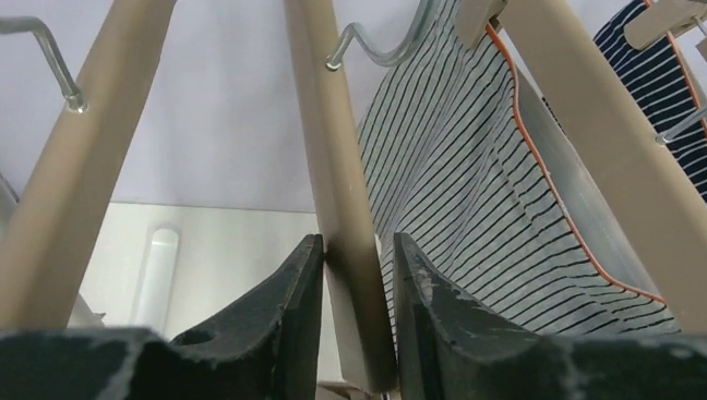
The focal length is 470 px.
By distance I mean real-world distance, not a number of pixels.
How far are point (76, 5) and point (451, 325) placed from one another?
0.379m

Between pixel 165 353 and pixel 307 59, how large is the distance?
0.390 ft

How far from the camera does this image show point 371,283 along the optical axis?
5.05 inches

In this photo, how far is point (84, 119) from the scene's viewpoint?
0.109 m

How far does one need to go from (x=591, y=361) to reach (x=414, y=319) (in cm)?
5.4

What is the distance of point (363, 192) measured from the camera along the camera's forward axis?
0.134 metres

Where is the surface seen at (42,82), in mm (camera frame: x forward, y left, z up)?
(405, 267, 101)

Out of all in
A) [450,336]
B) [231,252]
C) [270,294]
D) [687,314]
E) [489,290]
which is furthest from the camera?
[231,252]

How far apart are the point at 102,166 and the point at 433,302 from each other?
8.3 cm

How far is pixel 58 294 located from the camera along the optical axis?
10.0 cm

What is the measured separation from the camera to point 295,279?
0.334 ft

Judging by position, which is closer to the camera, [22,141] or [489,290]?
[489,290]

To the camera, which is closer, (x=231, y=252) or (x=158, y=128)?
(x=158, y=128)

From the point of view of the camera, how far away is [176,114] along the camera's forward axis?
45.5 centimetres

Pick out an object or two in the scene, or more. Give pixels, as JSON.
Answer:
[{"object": "navy striped underwear", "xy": [673, 99]}, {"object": "grey-and-white striped underwear", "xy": [460, 193]}, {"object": "empty wooden hanger", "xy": [330, 126]}]

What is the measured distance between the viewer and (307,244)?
128 millimetres

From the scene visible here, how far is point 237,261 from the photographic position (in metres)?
0.591

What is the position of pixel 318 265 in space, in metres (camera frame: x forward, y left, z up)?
(0.120, 0.009, -0.016)
